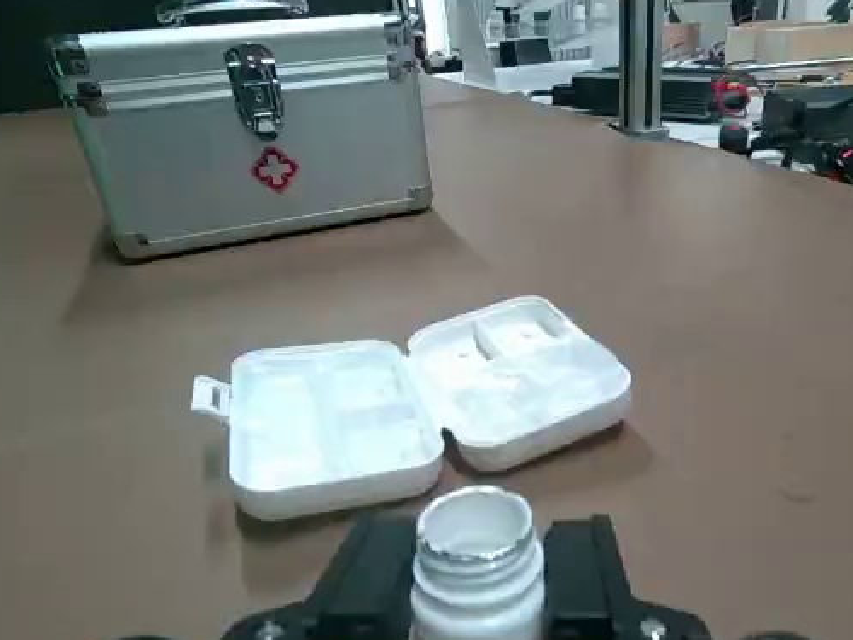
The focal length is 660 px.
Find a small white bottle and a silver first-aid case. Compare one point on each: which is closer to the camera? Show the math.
Small white bottle: at (476, 598), depth: about 12.0 cm
Silver first-aid case: at (244, 130), depth: about 48.8 cm
Depths: 12.0 < 48.8
Closer: small white bottle
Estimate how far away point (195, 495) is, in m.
0.252
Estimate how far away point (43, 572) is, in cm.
22.1
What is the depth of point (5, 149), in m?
1.051
